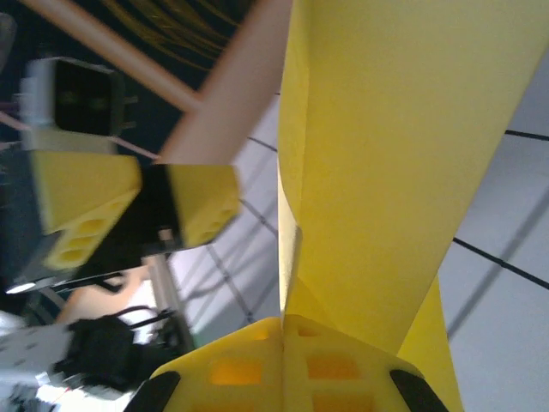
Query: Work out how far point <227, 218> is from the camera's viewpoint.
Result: 0.214 m.
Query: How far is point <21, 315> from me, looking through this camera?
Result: Looks like 0.264 m.
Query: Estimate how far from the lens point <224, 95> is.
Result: 0.683 m or so.
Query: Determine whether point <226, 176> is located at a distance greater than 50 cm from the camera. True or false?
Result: false
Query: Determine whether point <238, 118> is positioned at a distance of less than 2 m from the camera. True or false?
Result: true
